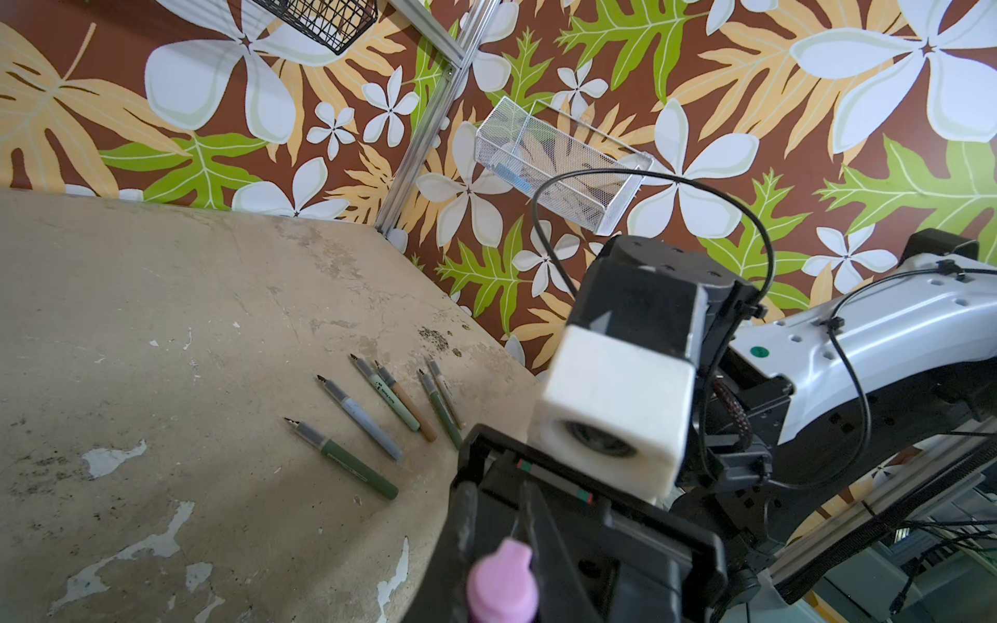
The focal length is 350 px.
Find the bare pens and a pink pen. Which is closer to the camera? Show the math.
Bare pens: at (361, 418), depth ≈ 36.7 cm
Pink pen: at (502, 586), depth ≈ 6.1 cm
Comparison: 6.1 < 36.7
Closer to the camera: pink pen
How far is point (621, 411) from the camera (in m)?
0.071
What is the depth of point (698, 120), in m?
0.579
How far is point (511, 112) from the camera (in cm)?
64.7
